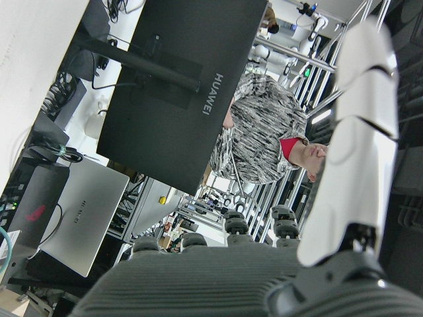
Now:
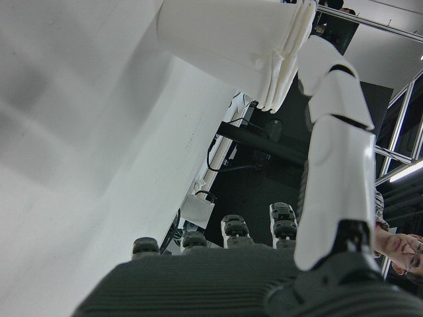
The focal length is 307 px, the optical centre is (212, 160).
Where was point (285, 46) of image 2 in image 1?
out of view
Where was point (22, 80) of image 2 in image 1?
out of view
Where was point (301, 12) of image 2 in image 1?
out of view
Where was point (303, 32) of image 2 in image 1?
out of view
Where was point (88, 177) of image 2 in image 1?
out of view
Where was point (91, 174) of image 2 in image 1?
out of view
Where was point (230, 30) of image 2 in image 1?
out of view
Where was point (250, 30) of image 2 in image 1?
out of view
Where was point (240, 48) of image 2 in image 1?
out of view
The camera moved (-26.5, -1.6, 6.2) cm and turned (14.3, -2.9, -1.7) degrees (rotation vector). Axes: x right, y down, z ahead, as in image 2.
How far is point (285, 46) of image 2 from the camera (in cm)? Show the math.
Match in image 1: out of view, so can't triangulate
Estimated depth ≈ 22.3 cm
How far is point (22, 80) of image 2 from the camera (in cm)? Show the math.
Match in image 1: out of view, so can't triangulate
Estimated depth ≈ 15.7 cm
